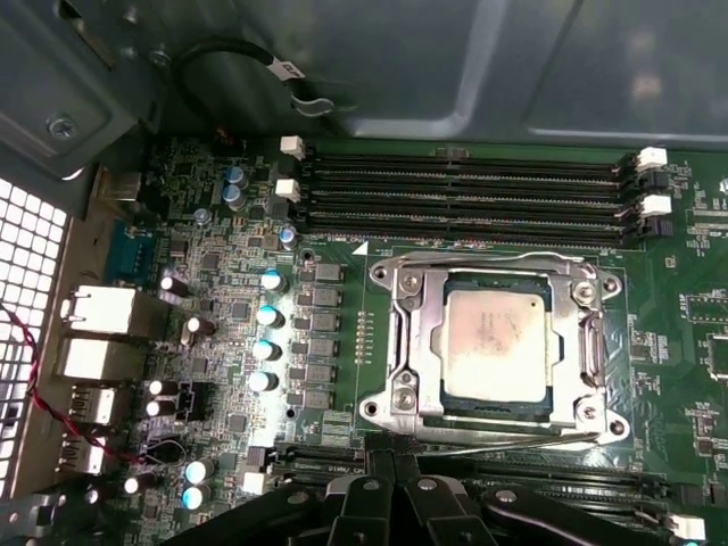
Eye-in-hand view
The distance from the camera to point (124, 377) is 17 cm.
The estimated depth of point (582, 474) from the camera is 17 cm.
Point (22, 337) is farther from the camera than point (526, 528) by 5 cm.
